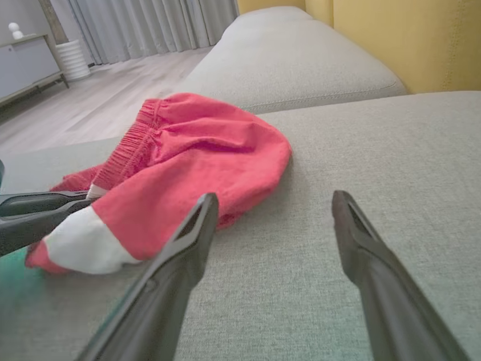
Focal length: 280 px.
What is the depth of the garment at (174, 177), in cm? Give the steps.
Physical span ≈ 18.7 cm
Opposite edges: (75, 270), (246, 111)
Span in the image = sqrt((246 - 75)^2 + (270 - 111)^2) = 233 px
Distance = focal length * physical span / span in the image = 280 * 18.7 / 233 = 22.5 cm
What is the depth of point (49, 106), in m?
2.21
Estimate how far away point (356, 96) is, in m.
0.57
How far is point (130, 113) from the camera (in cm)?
175.1
